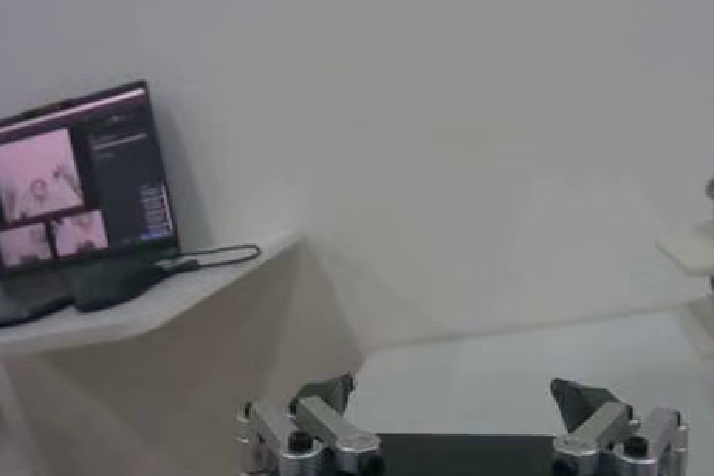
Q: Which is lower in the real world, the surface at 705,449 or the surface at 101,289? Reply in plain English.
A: The surface at 705,449 is lower.
